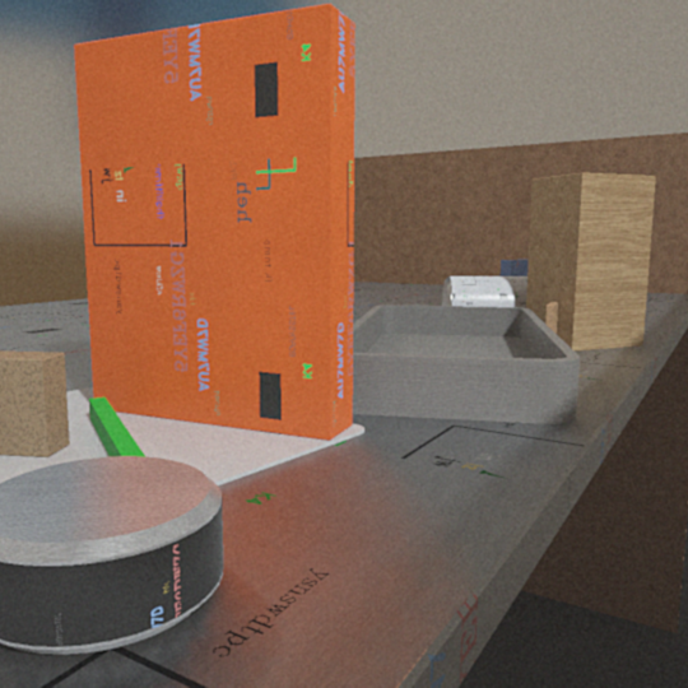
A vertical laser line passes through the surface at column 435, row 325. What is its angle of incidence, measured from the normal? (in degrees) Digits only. 90
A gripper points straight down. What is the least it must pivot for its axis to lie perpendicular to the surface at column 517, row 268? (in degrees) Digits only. 90
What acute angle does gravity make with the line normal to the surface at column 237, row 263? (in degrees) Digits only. 90
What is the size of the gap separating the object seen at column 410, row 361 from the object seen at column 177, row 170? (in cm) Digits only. 3.5
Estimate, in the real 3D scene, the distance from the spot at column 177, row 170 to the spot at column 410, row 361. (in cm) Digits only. 19.6
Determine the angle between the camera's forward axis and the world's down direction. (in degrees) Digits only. 81
